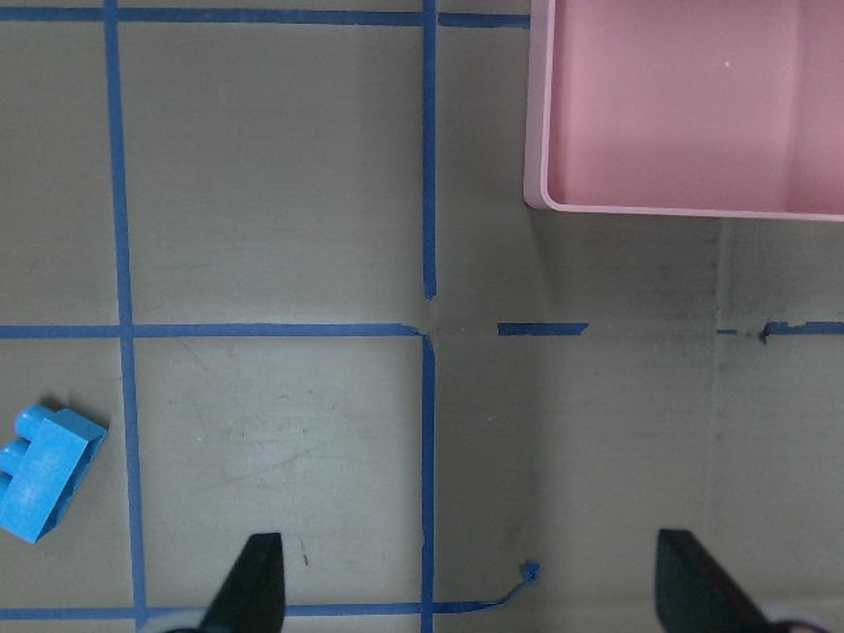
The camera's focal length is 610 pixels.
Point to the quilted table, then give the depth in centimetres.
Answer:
I don't see any quilted table in this image.
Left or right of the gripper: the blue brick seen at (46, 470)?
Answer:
left
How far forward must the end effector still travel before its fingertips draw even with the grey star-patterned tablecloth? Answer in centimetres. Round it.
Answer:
No grey star-patterned tablecloth in view, so I can't say.
